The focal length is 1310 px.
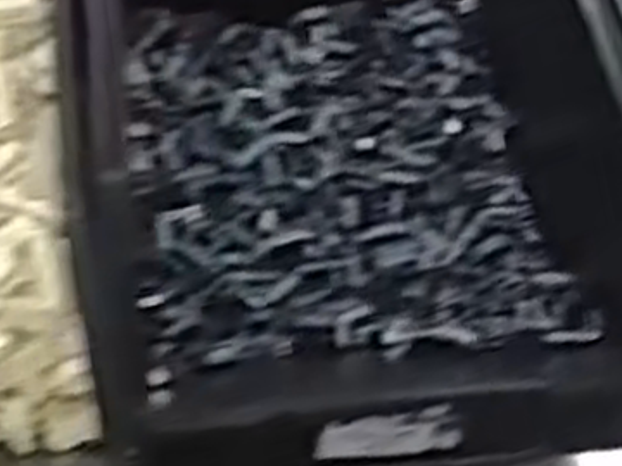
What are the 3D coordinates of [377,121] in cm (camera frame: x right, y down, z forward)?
(2.4, -4.1, 48.3)

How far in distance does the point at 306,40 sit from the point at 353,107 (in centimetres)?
3.7

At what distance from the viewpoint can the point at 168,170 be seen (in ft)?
1.511

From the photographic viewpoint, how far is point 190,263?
42.7cm

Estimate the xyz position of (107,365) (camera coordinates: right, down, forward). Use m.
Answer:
(-0.050, 0.033, 0.326)

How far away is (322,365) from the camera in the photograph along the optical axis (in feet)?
1.320

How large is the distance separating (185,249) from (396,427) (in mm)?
117

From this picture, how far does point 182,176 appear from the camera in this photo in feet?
1.505

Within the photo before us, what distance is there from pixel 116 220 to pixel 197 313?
0.079m

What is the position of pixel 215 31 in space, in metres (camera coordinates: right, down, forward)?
(-0.036, -0.076, 0.502)

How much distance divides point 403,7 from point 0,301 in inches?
8.17

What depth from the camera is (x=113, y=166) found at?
1.100 feet

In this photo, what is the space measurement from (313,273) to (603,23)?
12.9 centimetres

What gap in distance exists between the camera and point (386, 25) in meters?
0.508

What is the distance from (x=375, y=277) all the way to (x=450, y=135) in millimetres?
64

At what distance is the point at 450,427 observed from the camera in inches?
13.81

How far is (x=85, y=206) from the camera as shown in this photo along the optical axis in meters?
0.326

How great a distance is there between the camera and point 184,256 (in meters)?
0.429
